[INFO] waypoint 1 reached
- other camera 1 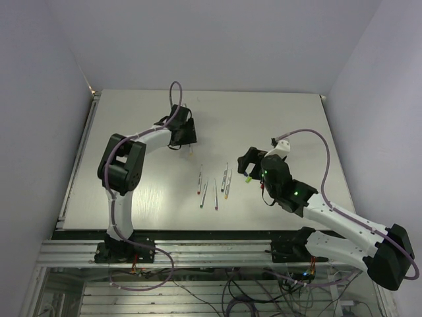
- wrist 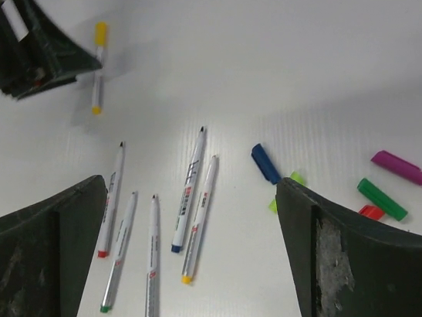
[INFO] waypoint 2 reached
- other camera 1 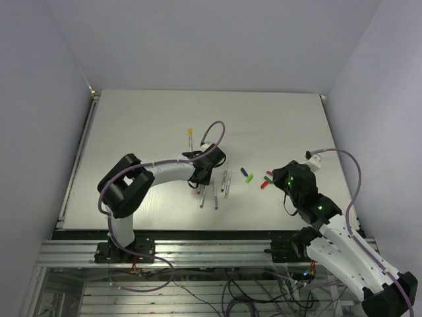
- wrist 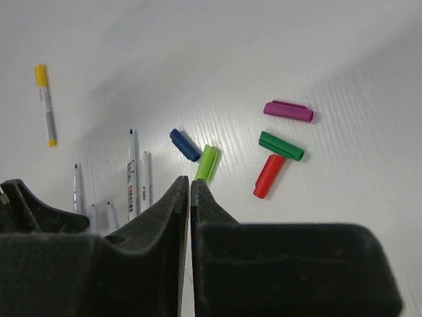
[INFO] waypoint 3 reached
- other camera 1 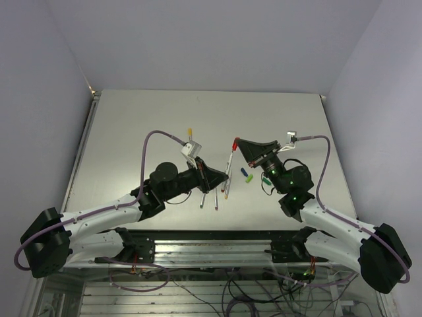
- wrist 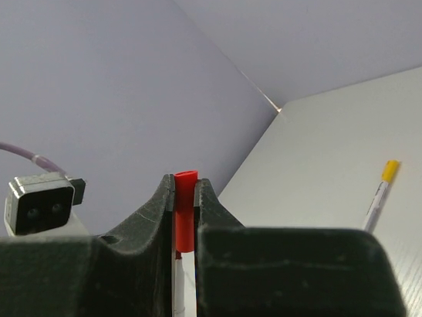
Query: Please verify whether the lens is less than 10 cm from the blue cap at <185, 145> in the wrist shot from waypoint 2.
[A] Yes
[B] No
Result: [B] No
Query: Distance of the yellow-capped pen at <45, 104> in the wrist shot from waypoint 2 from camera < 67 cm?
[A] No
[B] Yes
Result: [B] Yes
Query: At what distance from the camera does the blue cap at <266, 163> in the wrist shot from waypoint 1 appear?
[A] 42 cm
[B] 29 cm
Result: [B] 29 cm
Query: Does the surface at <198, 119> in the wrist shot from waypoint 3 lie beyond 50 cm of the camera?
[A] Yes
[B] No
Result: [A] Yes
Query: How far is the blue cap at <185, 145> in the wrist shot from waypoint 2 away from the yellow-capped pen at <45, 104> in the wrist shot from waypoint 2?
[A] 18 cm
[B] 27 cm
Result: [B] 27 cm
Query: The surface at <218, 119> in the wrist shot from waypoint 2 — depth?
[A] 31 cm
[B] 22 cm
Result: [A] 31 cm
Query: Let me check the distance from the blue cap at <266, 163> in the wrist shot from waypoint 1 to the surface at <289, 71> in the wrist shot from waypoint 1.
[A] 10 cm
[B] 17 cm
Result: [A] 10 cm
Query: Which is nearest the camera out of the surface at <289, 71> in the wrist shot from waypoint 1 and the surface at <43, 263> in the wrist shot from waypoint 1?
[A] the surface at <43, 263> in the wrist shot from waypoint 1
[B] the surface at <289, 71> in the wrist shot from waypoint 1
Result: [A] the surface at <43, 263> in the wrist shot from waypoint 1
